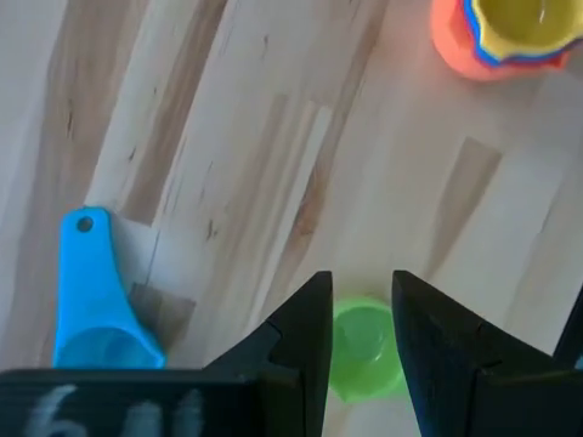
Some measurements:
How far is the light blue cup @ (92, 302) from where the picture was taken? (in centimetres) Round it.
About 25 cm
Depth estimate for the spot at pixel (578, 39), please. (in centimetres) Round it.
About 20 cm
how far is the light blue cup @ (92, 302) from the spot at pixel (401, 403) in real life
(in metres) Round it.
About 0.23 m
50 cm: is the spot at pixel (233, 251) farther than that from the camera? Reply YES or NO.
NO
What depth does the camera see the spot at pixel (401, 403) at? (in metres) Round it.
About 0.29 m
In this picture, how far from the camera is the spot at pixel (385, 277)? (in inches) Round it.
About 11 in
